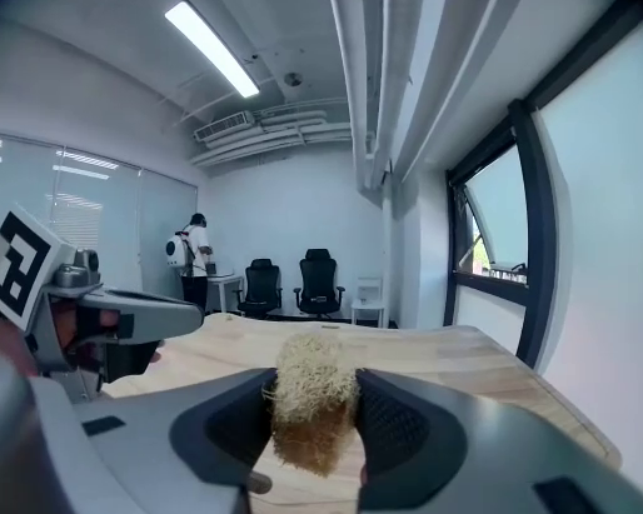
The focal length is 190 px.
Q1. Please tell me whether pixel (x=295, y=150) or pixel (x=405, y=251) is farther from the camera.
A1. pixel (x=295, y=150)

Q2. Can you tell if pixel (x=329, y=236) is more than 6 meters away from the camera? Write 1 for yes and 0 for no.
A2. 0

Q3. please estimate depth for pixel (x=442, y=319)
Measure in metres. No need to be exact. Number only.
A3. 1.5

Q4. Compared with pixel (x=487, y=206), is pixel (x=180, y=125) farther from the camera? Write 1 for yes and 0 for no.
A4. 1

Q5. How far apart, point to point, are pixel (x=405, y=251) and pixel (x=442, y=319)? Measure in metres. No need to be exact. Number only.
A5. 0.9

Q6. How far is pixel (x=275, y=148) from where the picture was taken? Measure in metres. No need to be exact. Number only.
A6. 2.6

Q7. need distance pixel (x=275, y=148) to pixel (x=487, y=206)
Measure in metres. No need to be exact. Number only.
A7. 2.7

